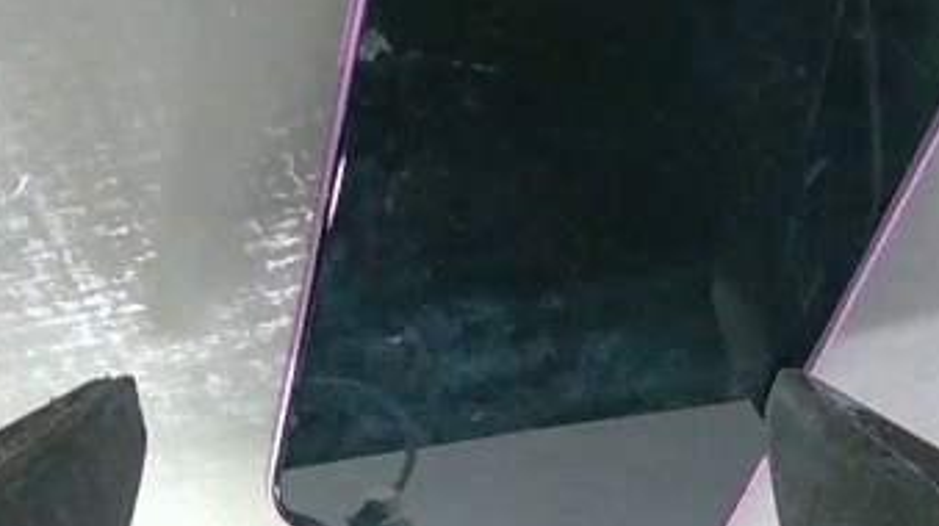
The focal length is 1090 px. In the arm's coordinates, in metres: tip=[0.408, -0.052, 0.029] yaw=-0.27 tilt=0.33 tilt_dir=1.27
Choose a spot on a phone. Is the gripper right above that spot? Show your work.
Phone: pixel (644, 53)
Where the gripper would land: (447, 379)
Error right in the image ~ 0.023 m
Error up in the image ~ 0.048 m
Image right, in the arm's axes = (cos(yaw), sin(yaw)) = (cos(-0.27), sin(-0.27)) = (0.964, -0.267)
Image up, in the arm's axes = (-sin(yaw), cos(yaw)) = (0.267, 0.964)
Move = error right * image right + error up * image up = 0.023 * (0.964, -0.267) + 0.048 * (0.267, 0.964) = (0.035, 0.040) m
Target = tip + move = (0.408, -0.052) + (0.035, 0.040) = (0.443, -0.012) m
Distance to move = sqrt(0.035**2 + 0.040**2) = 0.053 m
Lined up (within 0.02 m)? 0.053 >= 0.02, so no
